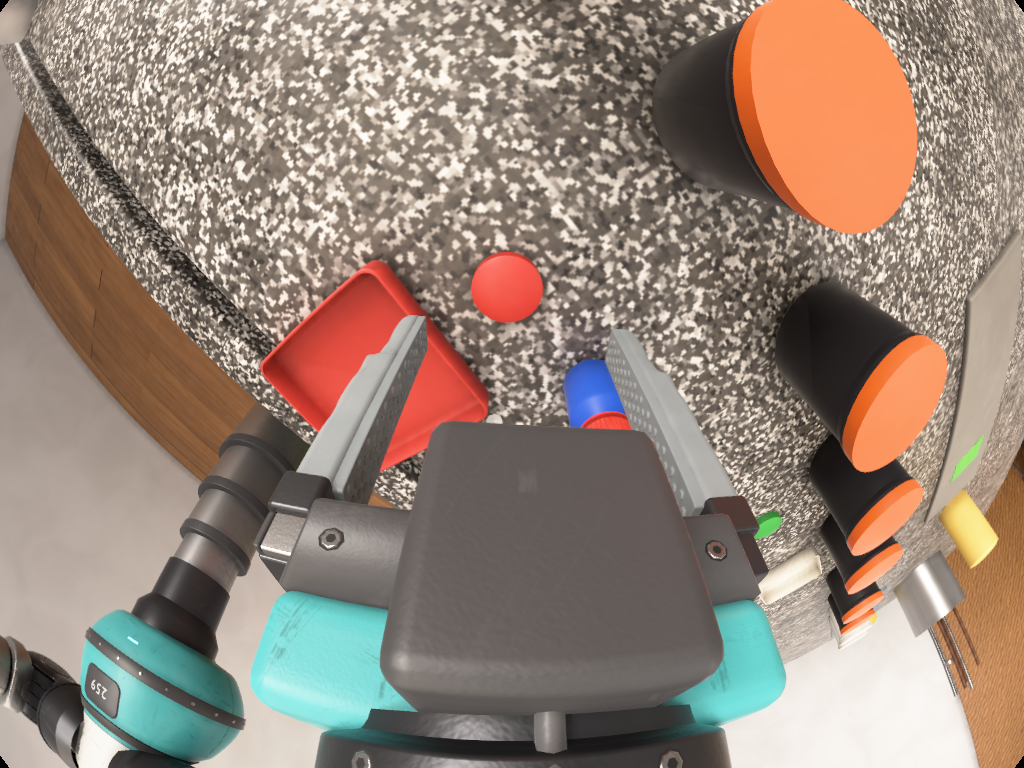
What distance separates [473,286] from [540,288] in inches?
1.61

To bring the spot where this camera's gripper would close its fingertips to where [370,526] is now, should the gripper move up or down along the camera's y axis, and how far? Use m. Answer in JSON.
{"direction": "down", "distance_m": 0.045}

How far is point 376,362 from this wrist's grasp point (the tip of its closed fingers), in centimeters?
6.7

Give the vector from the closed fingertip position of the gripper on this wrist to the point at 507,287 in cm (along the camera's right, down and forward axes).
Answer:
(-0.5, -3.8, 5.6)

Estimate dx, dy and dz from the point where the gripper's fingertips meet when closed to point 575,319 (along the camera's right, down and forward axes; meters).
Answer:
(0.040, -0.023, 0.082)

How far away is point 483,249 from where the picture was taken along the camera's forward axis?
225mm

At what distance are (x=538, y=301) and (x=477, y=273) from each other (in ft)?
0.136

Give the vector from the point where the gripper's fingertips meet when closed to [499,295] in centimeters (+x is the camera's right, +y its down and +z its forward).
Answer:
(-1.0, -3.3, 5.9)

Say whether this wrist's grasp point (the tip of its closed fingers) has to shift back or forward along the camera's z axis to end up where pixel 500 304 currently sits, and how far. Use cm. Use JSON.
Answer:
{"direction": "forward", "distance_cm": 6.2}

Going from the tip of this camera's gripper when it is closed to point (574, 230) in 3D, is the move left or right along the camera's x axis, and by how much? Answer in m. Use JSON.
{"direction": "right", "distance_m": 0.035}

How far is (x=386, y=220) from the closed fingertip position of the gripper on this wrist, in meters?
0.123

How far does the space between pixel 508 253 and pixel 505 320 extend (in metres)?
0.042

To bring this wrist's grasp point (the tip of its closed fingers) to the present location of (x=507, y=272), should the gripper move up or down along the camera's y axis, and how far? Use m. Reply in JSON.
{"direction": "up", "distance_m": 0.046}

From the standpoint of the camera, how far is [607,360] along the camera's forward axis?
0.167m

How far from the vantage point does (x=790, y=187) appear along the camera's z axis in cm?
9.6

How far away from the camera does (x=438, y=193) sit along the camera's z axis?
0.673 feet

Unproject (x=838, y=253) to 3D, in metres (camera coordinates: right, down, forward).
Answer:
(0.257, -0.103, 0.210)

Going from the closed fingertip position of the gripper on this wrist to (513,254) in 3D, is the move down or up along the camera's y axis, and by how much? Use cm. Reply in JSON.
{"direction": "up", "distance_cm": 5.8}

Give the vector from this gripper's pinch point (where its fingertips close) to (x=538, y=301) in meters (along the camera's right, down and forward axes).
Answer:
(0.014, -0.031, 0.065)

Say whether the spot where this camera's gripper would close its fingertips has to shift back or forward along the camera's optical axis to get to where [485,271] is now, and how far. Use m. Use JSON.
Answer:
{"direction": "forward", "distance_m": 0.053}
